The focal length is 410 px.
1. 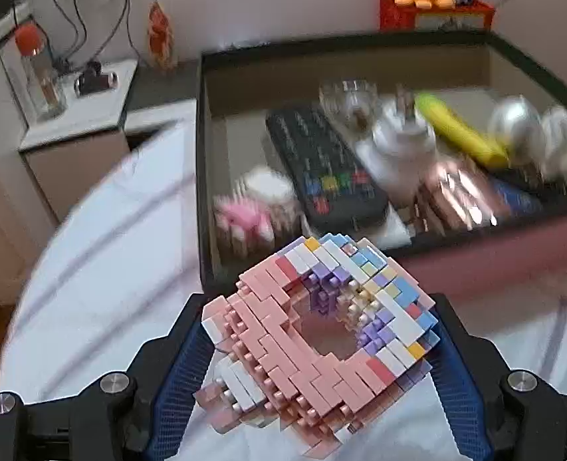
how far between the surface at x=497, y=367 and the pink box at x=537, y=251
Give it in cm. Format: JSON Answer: {"estimate_cm": 14.4}
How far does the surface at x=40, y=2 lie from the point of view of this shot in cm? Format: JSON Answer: {"estimate_cm": 94.5}
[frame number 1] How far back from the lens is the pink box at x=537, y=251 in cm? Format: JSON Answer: {"estimate_cm": 19.0}
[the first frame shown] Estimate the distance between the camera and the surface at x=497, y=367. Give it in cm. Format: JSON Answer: {"estimate_cm": 7.8}
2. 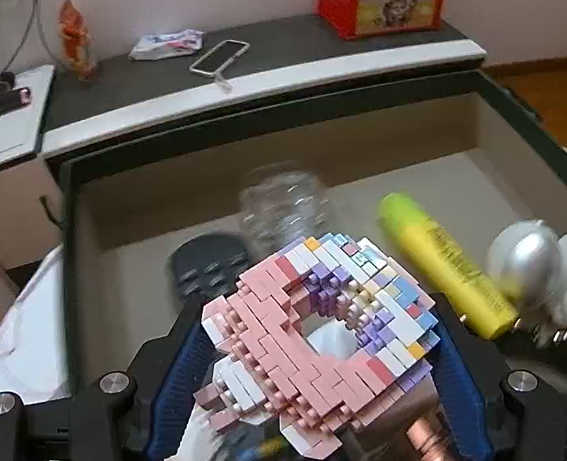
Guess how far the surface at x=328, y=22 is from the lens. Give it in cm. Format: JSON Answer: {"estimate_cm": 107.2}
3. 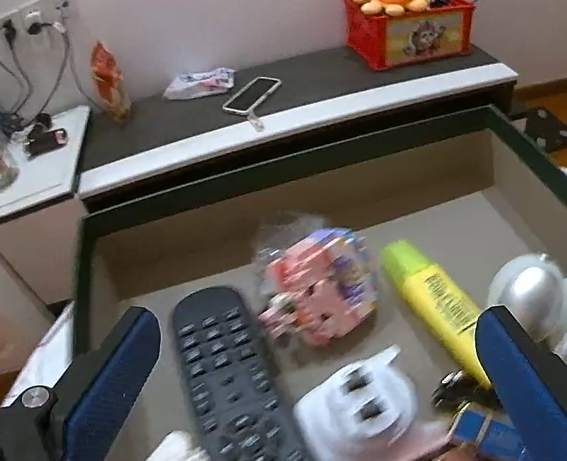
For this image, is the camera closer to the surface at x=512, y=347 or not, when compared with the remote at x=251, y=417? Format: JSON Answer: {"estimate": true}
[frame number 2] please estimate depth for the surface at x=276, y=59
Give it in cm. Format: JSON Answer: {"estimate_cm": 94.9}
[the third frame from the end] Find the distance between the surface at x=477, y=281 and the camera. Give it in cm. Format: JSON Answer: {"estimate_cm": 19.6}
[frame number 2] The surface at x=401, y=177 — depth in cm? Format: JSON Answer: {"estimate_cm": 26.4}
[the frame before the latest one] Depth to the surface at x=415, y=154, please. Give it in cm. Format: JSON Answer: {"estimate_cm": 27.2}
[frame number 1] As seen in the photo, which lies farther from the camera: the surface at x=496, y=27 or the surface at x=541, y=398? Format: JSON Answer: {"estimate": "surface at x=496, y=27"}
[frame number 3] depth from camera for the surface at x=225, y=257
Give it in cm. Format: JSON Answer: {"estimate_cm": 25.7}
